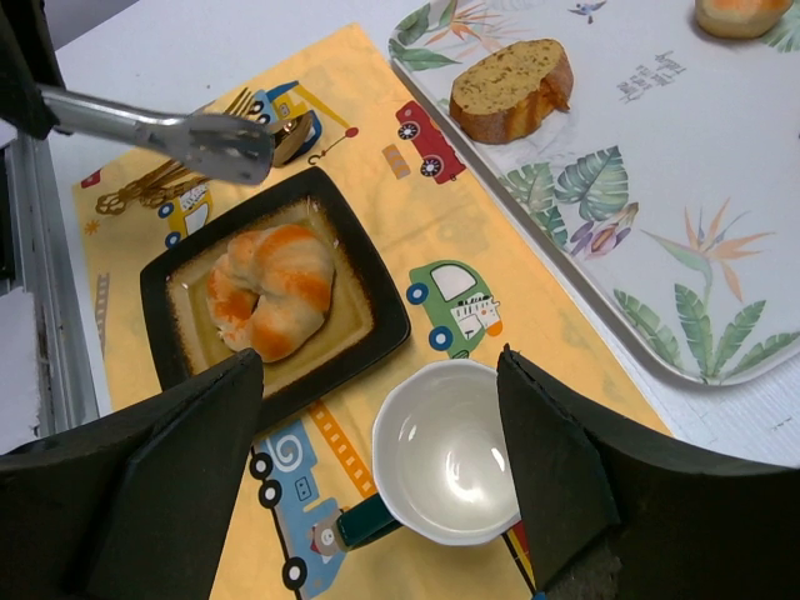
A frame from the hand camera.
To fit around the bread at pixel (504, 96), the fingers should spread 10.5 cm.
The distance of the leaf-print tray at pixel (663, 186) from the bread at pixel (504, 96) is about 14.7 cm.
